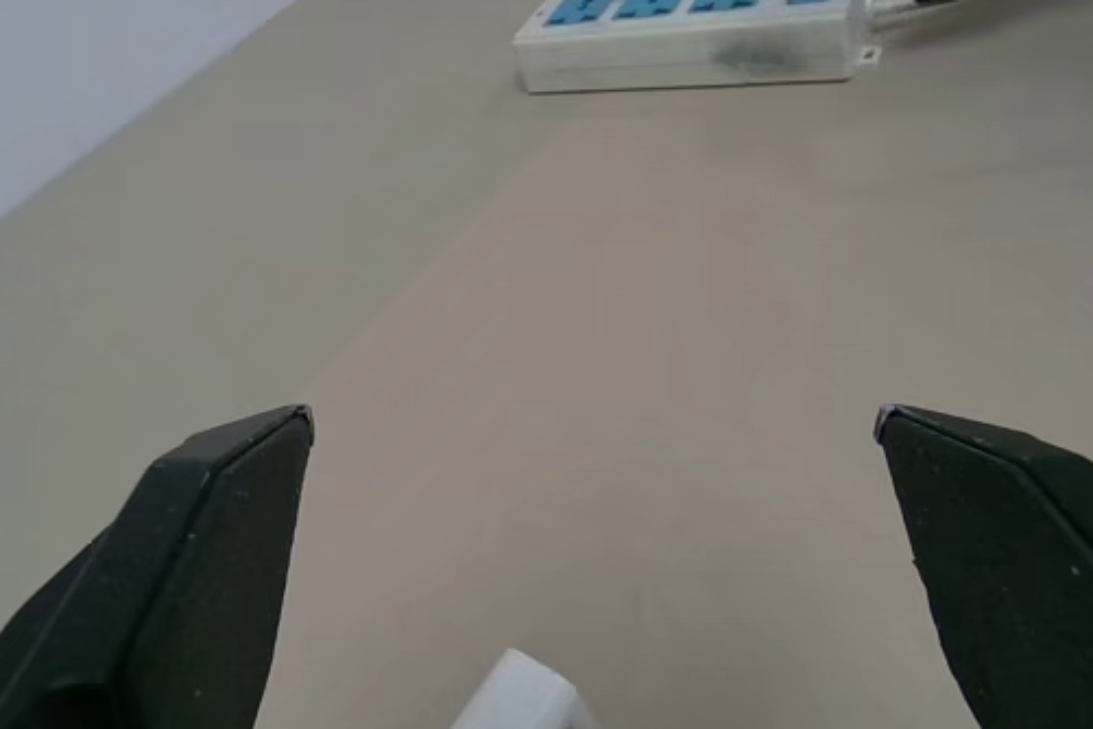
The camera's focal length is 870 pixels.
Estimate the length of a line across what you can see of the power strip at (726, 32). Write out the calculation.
True size ≈ 17.0 cm
Edges: (517, 56), (868, 16)
Apparent size = √((868 - 517)² + (56 - 16)²) = 353 px
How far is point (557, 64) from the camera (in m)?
0.441
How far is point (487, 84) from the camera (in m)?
0.482
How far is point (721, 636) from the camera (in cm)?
21.8
